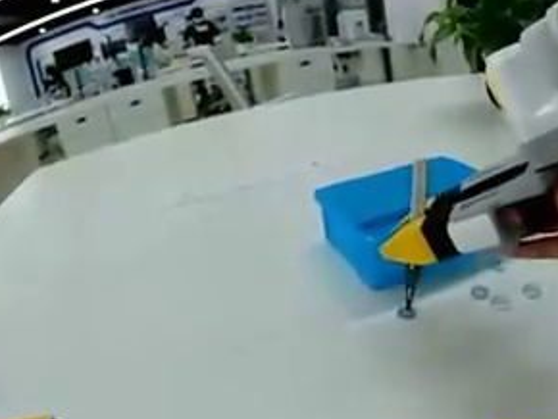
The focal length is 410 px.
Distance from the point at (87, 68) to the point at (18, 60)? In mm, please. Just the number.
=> 1160
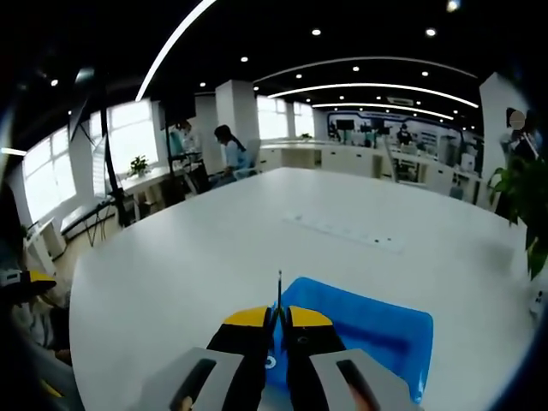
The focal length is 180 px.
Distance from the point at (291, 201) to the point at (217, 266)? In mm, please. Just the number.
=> 327
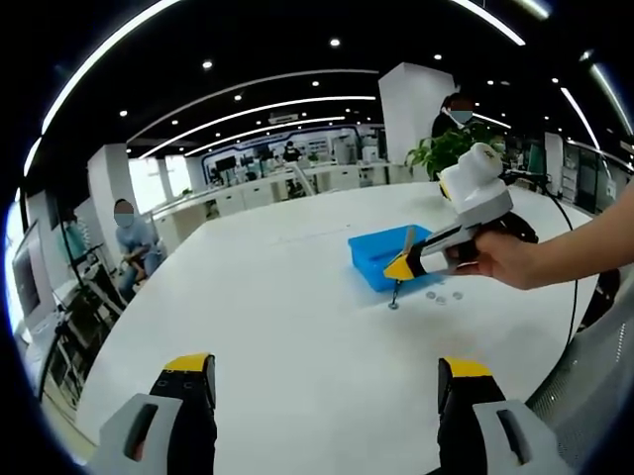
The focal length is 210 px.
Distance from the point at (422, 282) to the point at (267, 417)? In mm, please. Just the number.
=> 307
